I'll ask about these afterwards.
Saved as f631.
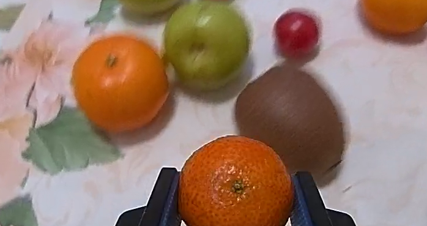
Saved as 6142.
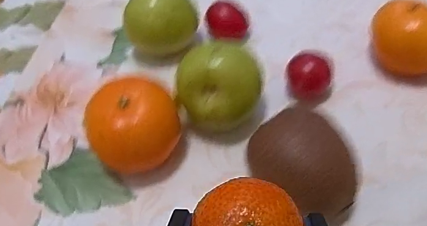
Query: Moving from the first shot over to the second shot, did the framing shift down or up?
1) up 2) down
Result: 1
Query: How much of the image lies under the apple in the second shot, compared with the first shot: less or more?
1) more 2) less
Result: 2
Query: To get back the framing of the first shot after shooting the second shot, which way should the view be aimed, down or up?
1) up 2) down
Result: 2
